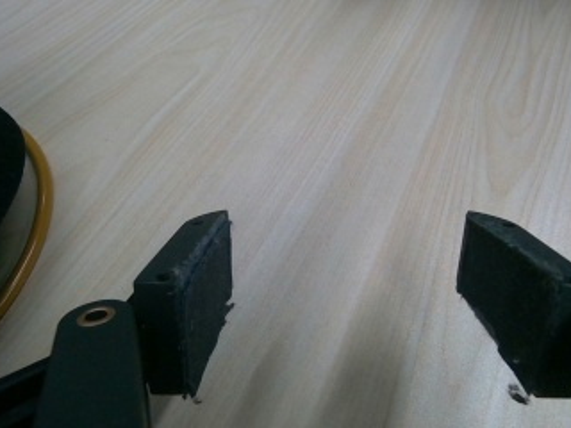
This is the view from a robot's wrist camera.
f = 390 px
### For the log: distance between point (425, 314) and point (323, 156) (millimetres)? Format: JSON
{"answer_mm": 81}

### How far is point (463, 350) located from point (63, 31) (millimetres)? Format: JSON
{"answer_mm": 269}

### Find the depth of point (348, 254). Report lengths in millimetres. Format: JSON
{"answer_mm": 146}

